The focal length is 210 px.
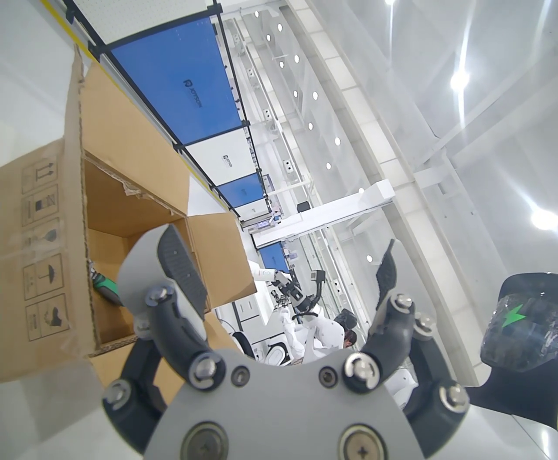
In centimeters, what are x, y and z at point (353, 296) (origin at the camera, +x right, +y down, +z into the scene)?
(224.5, 216.7, 670.4)

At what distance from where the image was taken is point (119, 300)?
39.1cm

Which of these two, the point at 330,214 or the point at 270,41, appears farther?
the point at 270,41

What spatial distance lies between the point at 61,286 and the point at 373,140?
5.560 meters

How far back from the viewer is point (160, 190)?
0.398 metres

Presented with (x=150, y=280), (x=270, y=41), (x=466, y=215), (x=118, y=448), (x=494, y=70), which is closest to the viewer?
(x=150, y=280)

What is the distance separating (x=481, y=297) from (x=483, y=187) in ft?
7.996

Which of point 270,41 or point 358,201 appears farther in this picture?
point 270,41

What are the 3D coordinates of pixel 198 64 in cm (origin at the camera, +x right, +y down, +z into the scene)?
(-86.8, -165.9, 200.4)

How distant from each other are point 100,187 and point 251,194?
456.6 centimetres

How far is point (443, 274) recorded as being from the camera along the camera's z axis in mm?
4451

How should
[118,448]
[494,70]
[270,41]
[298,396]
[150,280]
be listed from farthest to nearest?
[270,41] → [494,70] → [118,448] → [150,280] → [298,396]

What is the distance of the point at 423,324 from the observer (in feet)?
0.248

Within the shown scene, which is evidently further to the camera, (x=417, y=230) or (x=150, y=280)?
(x=417, y=230)

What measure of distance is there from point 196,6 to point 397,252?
2.498m

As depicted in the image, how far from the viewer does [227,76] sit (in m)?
2.188

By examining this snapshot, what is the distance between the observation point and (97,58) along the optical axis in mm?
1642

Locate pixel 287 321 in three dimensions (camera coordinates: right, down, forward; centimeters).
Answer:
(3.4, 82.8, 186.6)

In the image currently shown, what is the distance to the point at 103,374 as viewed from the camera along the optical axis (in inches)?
6.85

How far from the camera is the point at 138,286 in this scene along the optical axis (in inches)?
3.05

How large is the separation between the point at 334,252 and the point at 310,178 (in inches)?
103.87

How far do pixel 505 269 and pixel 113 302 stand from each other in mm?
5578

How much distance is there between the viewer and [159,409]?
0.218ft
